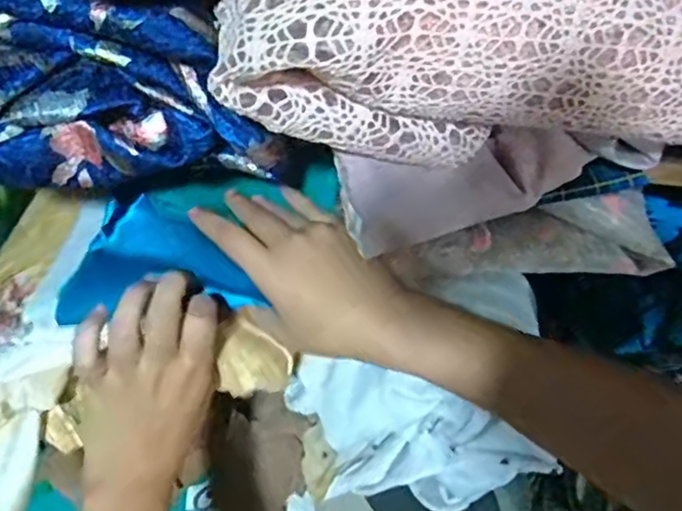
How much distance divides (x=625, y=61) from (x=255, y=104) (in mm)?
156

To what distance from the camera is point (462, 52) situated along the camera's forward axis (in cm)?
24.3

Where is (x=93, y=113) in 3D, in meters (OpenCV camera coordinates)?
(-0.127, -0.074, 0.309)

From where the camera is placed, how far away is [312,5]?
0.744 feet

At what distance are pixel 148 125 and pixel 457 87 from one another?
17.4 centimetres

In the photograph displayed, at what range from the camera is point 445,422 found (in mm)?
444

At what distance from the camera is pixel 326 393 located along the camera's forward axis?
1.553 ft

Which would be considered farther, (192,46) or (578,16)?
(192,46)

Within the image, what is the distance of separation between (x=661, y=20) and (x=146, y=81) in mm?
247

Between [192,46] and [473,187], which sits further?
[473,187]

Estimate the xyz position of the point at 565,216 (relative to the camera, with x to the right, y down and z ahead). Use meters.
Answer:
(0.157, -0.030, 0.437)

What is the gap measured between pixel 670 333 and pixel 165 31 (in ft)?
1.263

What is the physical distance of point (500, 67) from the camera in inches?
9.80

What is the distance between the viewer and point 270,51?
0.752 feet

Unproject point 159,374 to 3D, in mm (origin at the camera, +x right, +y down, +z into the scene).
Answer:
(-101, 62, 358)

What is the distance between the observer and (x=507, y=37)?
0.784ft

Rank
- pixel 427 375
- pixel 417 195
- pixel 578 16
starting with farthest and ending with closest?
pixel 427 375
pixel 417 195
pixel 578 16

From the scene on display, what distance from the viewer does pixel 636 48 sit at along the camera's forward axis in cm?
24.4

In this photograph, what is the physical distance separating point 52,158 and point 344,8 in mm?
175

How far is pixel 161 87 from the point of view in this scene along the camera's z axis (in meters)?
0.319

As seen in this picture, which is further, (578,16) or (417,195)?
(417,195)

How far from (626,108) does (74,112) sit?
26.2cm

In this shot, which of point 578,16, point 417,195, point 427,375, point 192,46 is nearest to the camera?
point 578,16
